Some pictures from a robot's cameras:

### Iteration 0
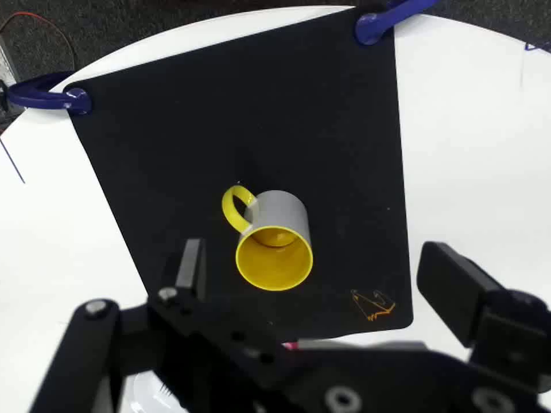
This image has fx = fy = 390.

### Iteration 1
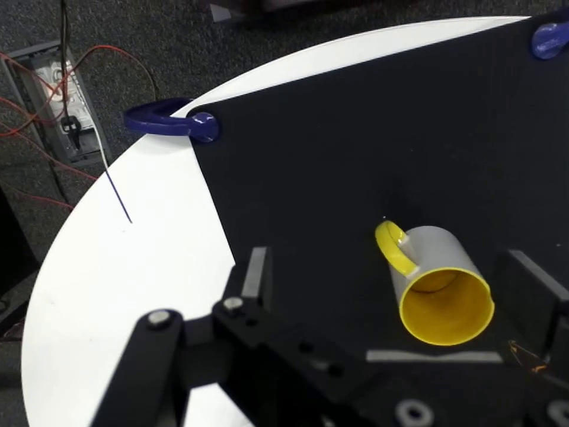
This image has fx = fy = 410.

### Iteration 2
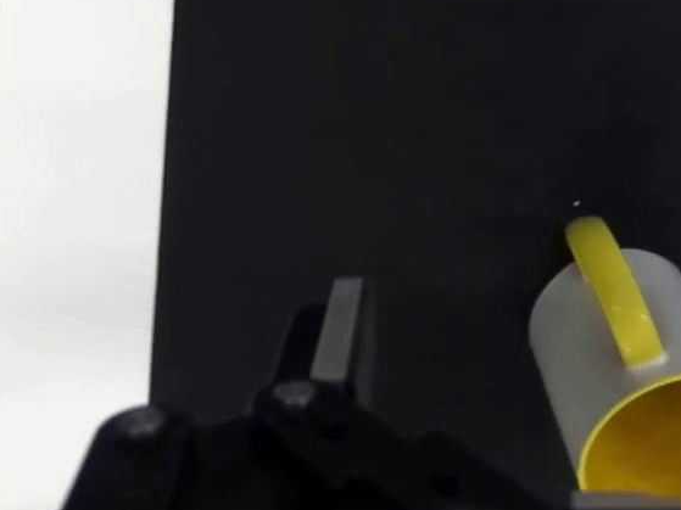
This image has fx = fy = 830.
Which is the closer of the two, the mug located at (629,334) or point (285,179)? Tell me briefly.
Going with the mug located at (629,334).

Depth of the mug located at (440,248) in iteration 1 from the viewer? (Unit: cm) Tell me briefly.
Depth: 38.1 centimetres.

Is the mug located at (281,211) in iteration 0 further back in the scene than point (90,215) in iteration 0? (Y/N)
N

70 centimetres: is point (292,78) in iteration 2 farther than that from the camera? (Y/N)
N

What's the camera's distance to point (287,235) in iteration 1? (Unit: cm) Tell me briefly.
It's 45.8 centimetres away.

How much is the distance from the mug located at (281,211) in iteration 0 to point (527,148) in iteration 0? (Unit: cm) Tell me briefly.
27.9 centimetres

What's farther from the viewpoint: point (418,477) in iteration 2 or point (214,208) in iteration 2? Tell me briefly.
Point (214,208) in iteration 2 is further.

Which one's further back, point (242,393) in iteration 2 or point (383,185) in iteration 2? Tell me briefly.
That's point (242,393) in iteration 2.

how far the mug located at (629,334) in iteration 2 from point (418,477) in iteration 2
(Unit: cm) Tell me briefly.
Just about 22.4 centimetres.

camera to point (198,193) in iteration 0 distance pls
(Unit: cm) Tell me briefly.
The depth is 49.4 centimetres.

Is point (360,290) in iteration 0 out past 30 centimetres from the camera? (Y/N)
Y

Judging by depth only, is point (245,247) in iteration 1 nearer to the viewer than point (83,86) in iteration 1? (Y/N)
Y

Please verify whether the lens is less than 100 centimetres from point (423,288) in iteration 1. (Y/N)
Y

